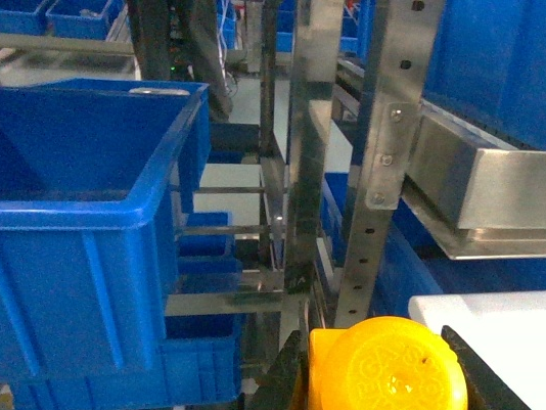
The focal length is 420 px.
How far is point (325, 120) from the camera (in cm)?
39.3
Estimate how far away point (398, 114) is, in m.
0.417
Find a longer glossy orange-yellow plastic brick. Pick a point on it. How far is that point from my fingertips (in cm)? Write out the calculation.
Where the fingertips would meet: pixel (368, 349), depth ≈ 10.0 cm
Longer glossy orange-yellow plastic brick: pixel (391, 405), depth ≈ 6.8 cm
Forward = object depth − fingertip depth = 6.8 − 10.0 = -3.2 cm
Right of the fingertips ≈ 0.1 cm
Down from the fingertips ≈ 0.2 cm
Straight-line distance = √(forward² + right² + down²) = √((-3.2)² + 0.1² + 0.2²) = 3.2 cm
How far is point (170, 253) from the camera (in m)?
0.442
